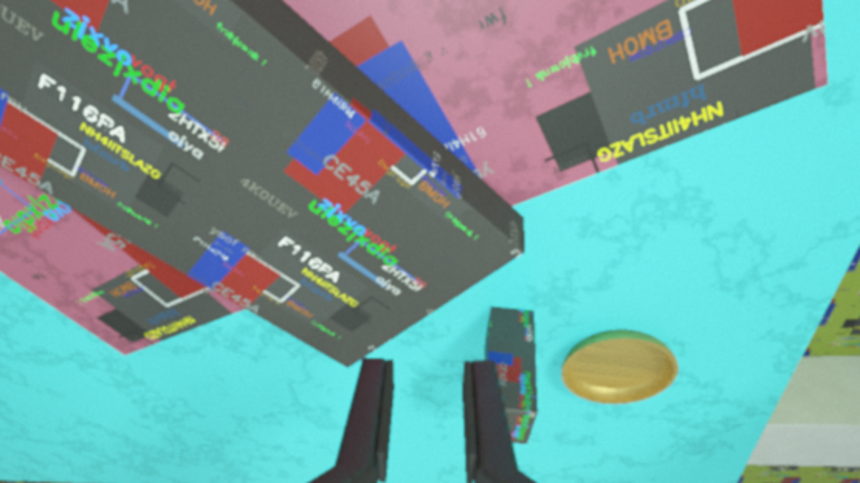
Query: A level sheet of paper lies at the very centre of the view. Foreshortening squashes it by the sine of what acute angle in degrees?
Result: 50
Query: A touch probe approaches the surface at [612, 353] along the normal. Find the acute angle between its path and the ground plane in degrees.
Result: 90
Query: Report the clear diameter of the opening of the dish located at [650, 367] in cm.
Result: 6.5
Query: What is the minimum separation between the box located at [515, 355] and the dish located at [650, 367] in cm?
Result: 2.4
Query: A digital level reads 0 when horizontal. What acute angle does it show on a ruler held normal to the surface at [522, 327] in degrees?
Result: 0
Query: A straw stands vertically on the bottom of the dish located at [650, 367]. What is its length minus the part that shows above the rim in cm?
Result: 0.9
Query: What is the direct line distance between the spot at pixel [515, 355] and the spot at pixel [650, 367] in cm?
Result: 10.7
